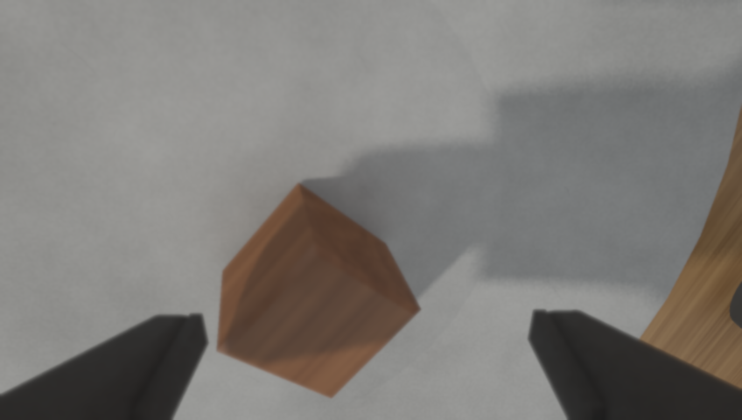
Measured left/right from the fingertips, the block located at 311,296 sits 0.012 meters left.
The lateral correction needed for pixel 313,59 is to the left.
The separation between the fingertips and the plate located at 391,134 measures 0.051 meters.
